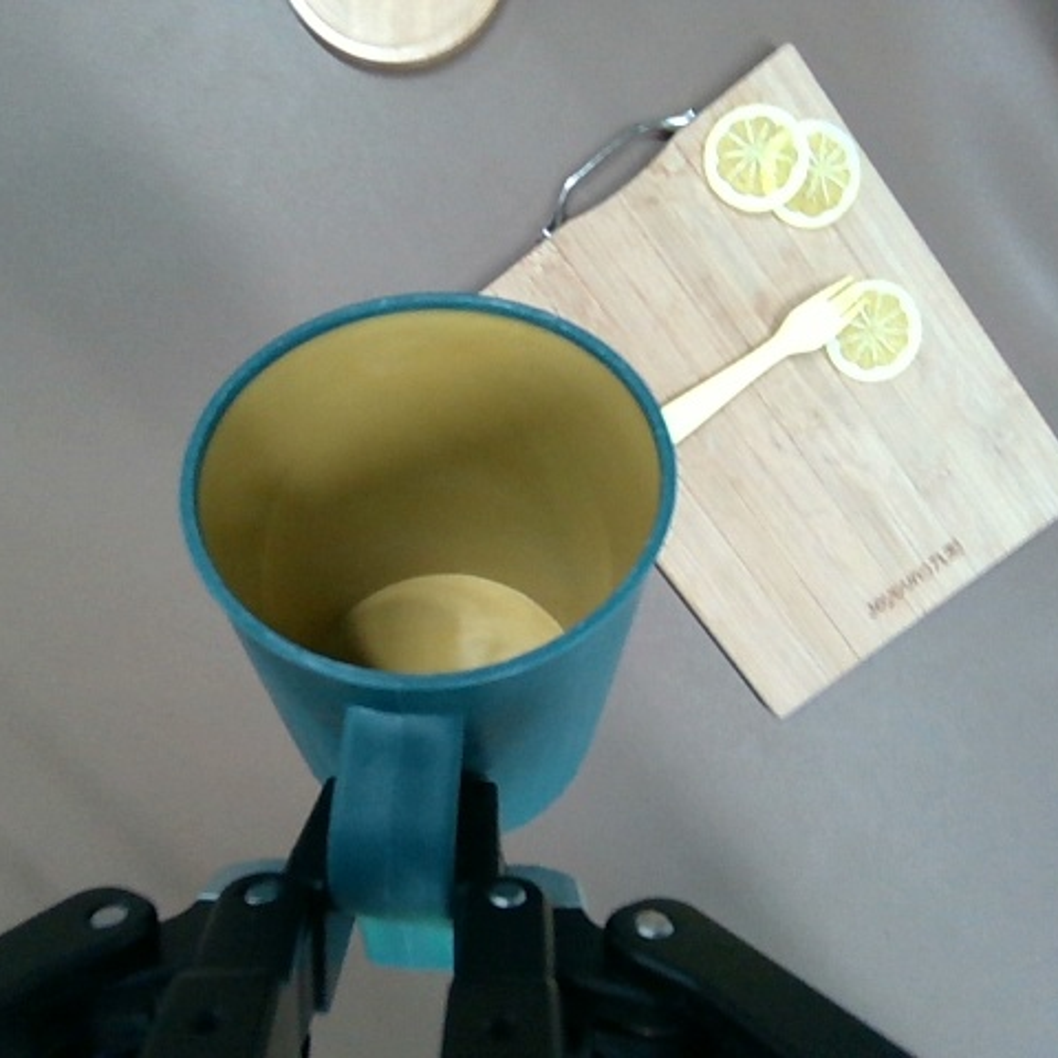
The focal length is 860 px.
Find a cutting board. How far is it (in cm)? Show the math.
Pixel: (843, 505)
Edge pixels: (635, 180), (941, 603)
Size in the image = √((941 - 635)² + (603 - 180)²) = 522 px
Actual size ≈ 32.6 cm
Distance from the camera = focal length · actual size / size in the image = 860 · 32.6 / 522 = 53.7 cm
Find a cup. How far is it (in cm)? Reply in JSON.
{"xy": [426, 486], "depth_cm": 19.4}
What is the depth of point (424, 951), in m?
0.13
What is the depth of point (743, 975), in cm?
10.0
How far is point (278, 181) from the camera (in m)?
0.51
